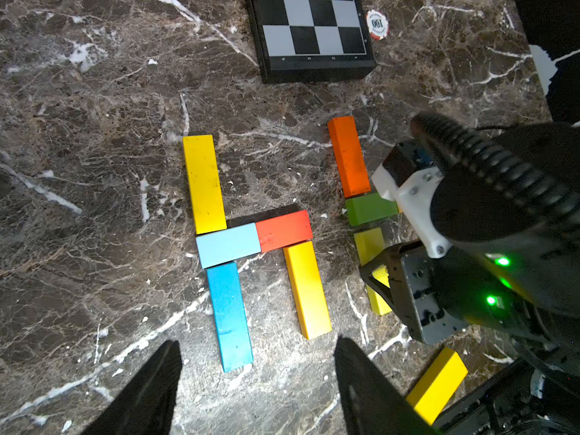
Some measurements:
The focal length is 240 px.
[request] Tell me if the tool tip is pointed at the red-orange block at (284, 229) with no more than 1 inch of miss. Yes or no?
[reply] No
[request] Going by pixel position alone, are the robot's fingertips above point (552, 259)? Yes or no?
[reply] No
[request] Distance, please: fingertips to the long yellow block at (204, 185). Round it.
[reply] About 7 inches
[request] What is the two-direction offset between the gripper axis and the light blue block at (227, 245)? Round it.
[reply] Left 1 inch, down 2 inches
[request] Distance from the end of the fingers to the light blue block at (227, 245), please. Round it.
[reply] About 6 inches
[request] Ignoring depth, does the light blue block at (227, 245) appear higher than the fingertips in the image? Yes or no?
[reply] Yes
